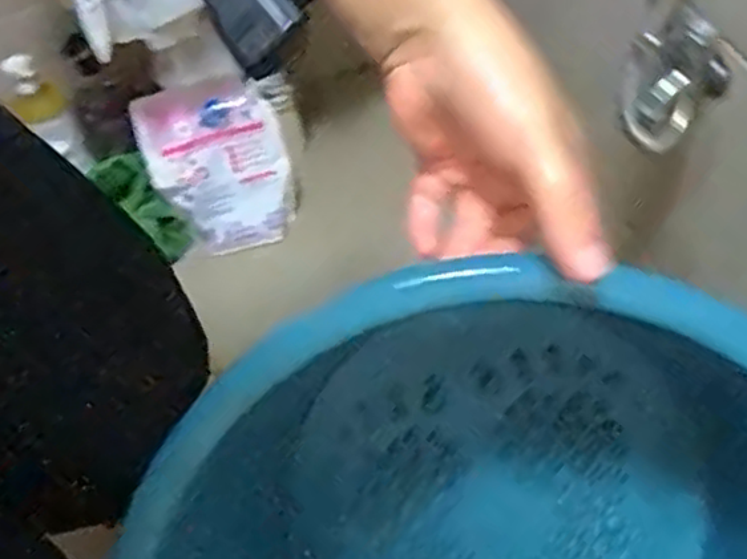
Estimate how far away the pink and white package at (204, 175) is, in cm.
120.9
